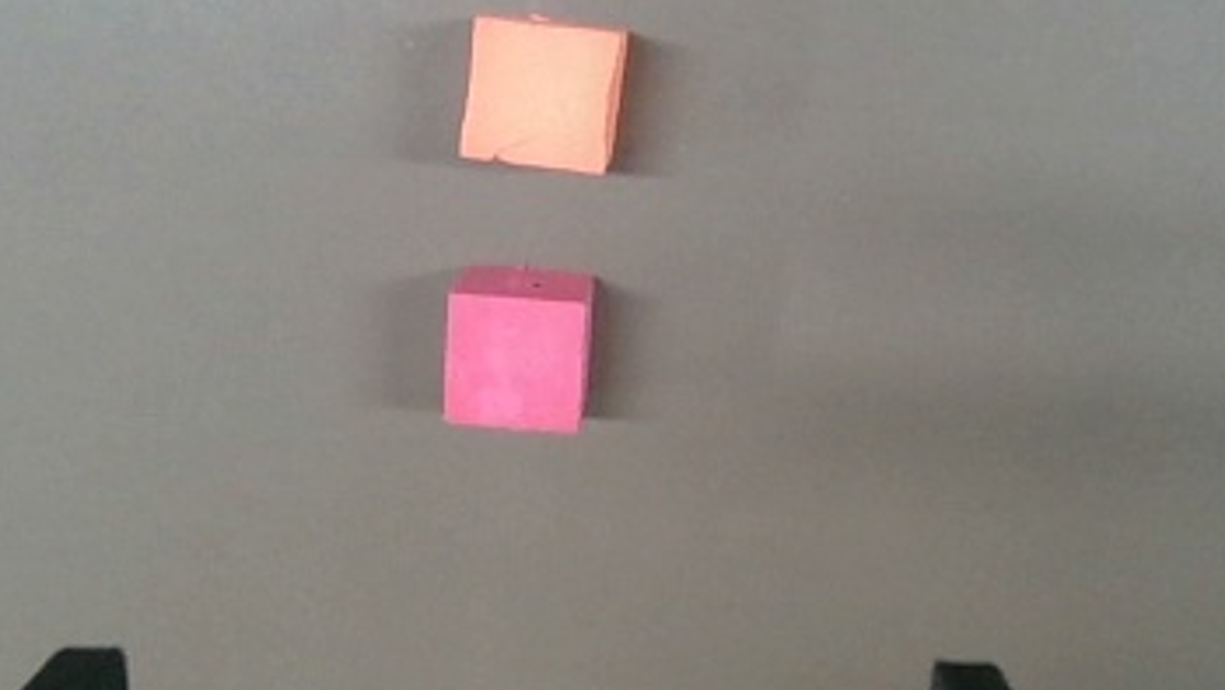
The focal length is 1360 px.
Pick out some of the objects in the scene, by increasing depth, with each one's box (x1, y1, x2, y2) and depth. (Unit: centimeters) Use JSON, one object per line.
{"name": "orange cube", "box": [458, 18, 630, 175], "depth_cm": 56.9}
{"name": "pink cube", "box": [444, 266, 595, 434], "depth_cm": 58.9}

